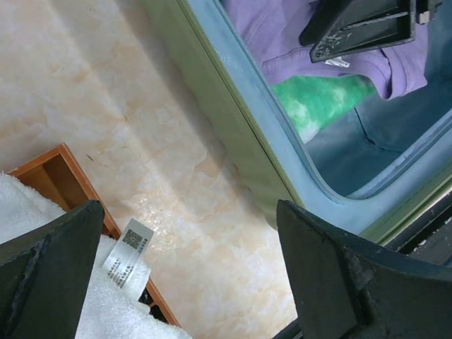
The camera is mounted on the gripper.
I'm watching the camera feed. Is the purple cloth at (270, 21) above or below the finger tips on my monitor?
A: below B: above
B

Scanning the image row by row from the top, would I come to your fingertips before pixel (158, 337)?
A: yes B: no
A

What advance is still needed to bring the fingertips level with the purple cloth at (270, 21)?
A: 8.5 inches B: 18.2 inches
A

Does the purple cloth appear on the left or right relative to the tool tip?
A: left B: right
B

